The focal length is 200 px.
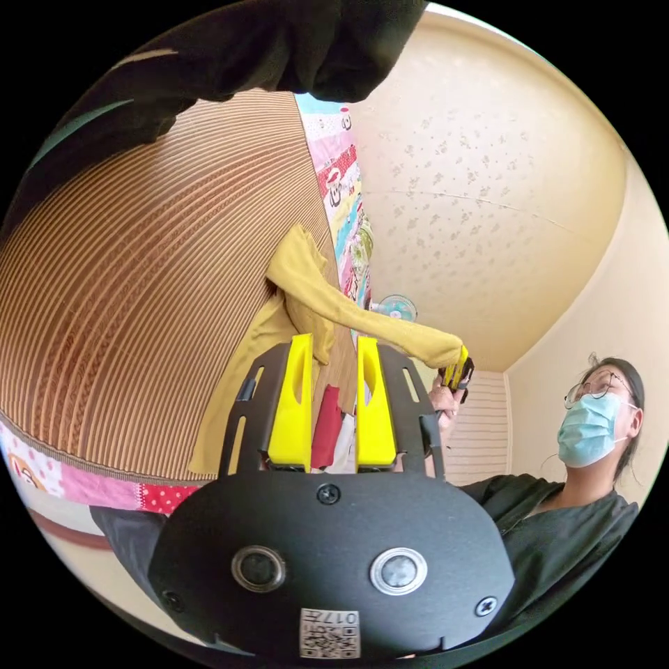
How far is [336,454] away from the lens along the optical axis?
4.489 ft

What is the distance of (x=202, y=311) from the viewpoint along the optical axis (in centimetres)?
35.8

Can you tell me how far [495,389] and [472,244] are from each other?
376.1 cm

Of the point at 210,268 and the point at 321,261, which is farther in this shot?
the point at 321,261

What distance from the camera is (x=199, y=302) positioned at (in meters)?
0.347

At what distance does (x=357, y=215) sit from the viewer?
1581 mm

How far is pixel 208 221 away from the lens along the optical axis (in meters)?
0.323

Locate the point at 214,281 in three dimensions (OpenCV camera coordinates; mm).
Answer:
(-278, -136, 378)

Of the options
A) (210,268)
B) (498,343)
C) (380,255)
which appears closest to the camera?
(210,268)

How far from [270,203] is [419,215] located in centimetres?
179.1

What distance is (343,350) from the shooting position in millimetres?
1638

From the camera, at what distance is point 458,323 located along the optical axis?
9.628 feet

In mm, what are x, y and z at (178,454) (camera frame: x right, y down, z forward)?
(-336, 233, 285)

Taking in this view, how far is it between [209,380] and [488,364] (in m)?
5.179

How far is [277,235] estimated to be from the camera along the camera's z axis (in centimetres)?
56.4

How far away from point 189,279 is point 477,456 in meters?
4.980

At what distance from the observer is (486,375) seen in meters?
3.995

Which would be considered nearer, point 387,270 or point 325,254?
point 325,254

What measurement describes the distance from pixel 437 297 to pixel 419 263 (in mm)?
693

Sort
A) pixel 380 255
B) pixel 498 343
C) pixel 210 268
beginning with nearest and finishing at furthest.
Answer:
pixel 210 268 → pixel 380 255 → pixel 498 343

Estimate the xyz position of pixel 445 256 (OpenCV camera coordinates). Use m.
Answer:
(1.271, -1.024, 1.995)

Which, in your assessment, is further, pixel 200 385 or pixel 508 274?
pixel 508 274

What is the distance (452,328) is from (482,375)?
2.094 metres
